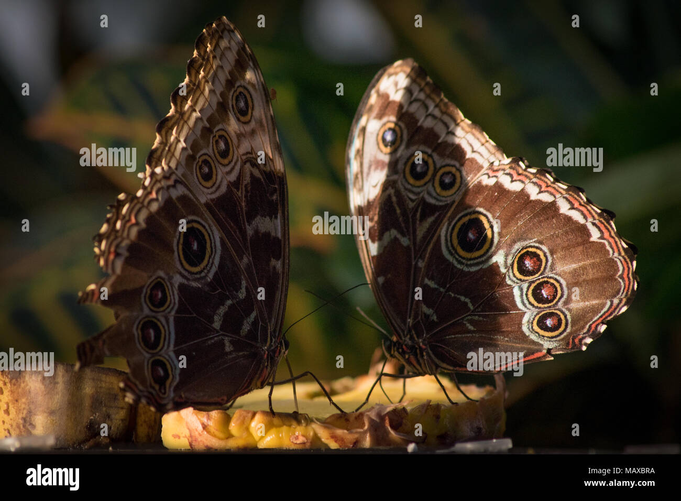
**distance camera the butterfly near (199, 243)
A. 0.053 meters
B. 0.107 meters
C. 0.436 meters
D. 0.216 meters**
D

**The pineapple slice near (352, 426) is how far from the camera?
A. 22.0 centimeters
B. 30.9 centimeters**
A

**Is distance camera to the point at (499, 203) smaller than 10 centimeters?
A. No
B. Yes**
A

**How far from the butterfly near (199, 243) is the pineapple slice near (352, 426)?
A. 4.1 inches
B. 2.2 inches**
B

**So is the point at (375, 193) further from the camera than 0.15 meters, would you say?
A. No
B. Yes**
B

